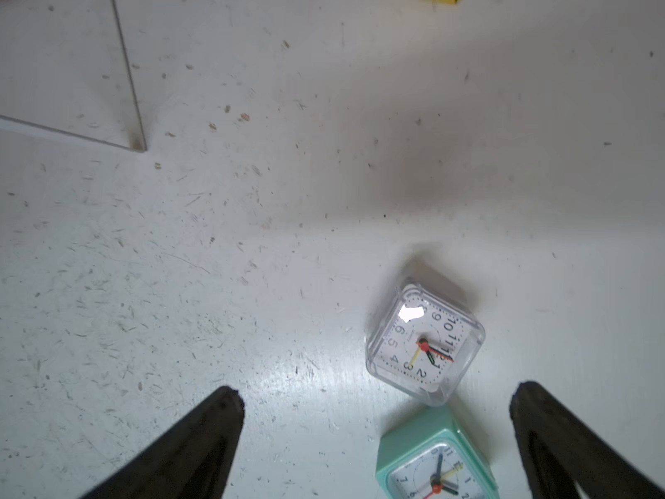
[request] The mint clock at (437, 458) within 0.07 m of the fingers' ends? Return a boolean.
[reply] False
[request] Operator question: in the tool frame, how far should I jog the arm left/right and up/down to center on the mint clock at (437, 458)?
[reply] 0.043 m to the right, 0.116 m down
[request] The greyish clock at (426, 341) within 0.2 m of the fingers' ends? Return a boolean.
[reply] True
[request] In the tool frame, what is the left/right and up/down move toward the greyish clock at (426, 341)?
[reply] 0.034 m to the right, 0.045 m down
